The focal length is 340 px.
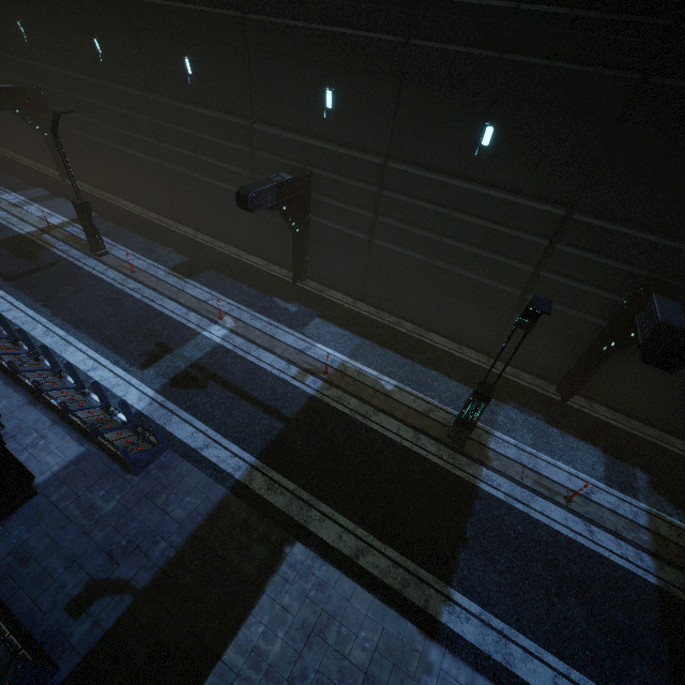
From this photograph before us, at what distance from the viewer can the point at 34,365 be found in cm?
1053

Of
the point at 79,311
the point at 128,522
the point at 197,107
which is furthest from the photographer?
the point at 197,107

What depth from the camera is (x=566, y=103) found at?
28.6ft

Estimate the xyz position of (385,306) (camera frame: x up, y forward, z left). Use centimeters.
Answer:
(161, 1535, -194)

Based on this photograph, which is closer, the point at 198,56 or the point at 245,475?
the point at 245,475

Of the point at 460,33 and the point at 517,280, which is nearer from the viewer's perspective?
the point at 460,33

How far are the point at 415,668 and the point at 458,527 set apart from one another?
3084 millimetres

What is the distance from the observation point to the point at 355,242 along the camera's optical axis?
46.2 ft

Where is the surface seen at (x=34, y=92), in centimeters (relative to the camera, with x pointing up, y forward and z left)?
(1365, 1870, 1680)

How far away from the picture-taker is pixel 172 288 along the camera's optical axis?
14.8 m

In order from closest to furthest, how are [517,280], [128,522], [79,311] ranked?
[128,522] → [517,280] → [79,311]

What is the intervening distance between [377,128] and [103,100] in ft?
49.0

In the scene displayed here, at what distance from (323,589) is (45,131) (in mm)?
27378

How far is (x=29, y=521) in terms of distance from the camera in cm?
783

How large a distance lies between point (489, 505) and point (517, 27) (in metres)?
12.2

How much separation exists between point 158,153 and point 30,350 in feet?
37.8

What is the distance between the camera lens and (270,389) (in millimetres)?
11430

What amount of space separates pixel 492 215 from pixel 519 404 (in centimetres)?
656

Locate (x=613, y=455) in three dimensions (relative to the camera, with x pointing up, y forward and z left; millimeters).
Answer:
(-3645, 11055, -8757)

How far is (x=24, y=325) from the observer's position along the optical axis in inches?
482

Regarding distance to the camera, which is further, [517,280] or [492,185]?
[517,280]

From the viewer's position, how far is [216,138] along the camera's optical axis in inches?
586

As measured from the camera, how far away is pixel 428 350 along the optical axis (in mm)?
13789
